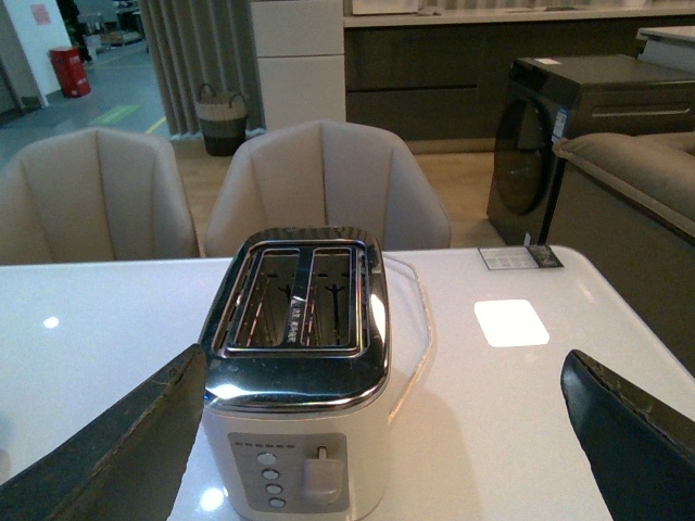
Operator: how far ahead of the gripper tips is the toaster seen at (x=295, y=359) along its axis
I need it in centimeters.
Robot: 15.9
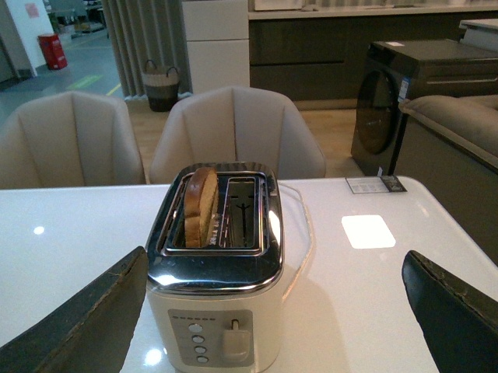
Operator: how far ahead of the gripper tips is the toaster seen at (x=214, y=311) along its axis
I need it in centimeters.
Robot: 12.0
